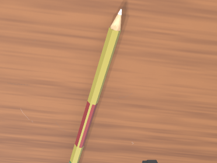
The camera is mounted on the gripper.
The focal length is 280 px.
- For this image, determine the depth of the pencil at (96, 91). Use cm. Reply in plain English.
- Roughly 19.6 centimeters.
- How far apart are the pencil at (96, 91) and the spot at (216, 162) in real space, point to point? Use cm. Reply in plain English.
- 13.5 centimeters or so.
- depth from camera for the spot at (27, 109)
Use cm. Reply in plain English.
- 20.8 centimeters, roughly.
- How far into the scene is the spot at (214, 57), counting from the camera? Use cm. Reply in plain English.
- The depth is 19.7 centimeters.
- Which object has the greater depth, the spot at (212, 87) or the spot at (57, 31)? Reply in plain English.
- My answer is the spot at (212, 87).
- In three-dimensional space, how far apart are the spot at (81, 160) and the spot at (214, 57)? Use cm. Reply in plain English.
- I get 13.4 centimeters.
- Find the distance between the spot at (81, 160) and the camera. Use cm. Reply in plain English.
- I'd estimate 24.0 centimeters.
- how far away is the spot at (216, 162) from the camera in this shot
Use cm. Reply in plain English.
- The spot at (216, 162) sits about 25.2 centimeters away.
